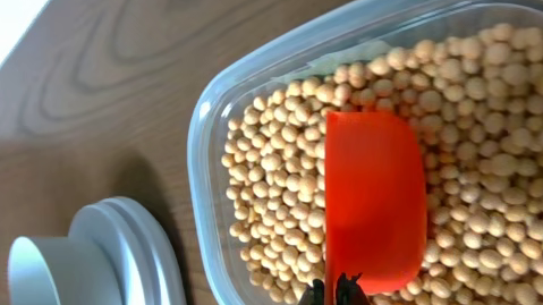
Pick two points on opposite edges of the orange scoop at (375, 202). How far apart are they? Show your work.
Physical size ≈ 5.8 cm
Edge pixels: (375, 112), (375, 293)
Size in the image = 293 − 112 = 181 px
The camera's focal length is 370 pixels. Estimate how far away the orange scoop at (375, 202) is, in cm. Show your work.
Depth = focal length × physical size ÷ size in the image = 370 × 5.8 ÷ 181 = 11.9 cm
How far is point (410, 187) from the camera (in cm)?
11.5
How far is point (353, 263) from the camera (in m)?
0.108
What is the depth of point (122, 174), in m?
0.352
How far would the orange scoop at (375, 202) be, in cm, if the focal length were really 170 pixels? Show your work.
Depth = focal length × physical size ÷ size in the image = 170 × 5.8 ÷ 181 = 5.4 cm
